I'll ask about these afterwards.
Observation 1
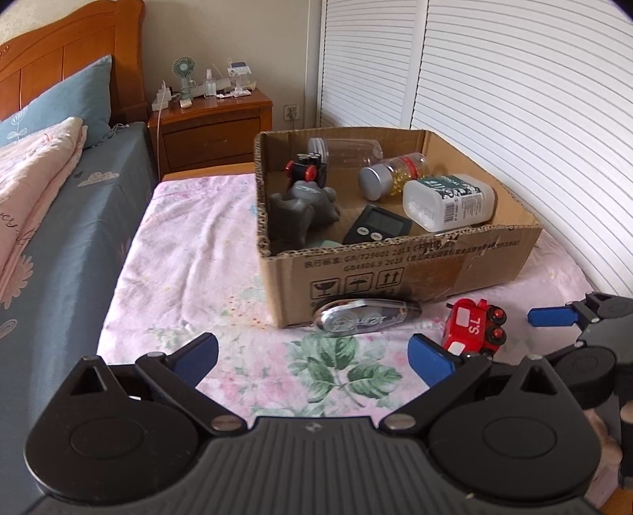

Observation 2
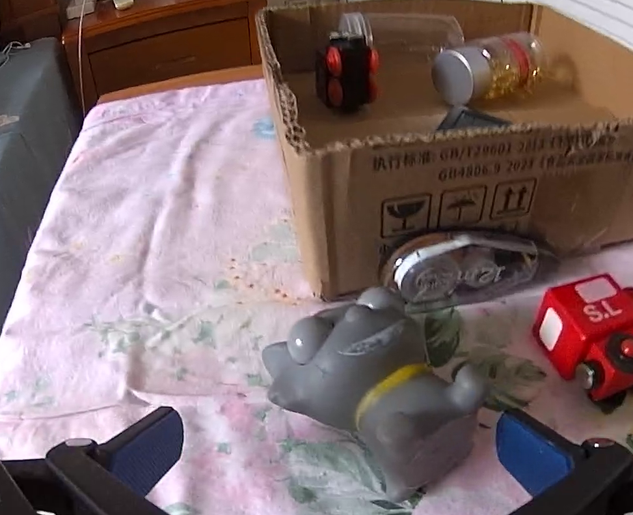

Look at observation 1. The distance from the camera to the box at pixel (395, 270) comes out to 20.2 cm.
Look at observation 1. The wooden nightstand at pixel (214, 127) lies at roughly 95.4 cm from the camera.
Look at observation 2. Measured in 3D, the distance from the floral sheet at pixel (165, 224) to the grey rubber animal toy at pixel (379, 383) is 17.2 cm.
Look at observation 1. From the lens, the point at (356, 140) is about 34.8 cm away.
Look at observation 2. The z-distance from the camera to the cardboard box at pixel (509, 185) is 18.3 cm.
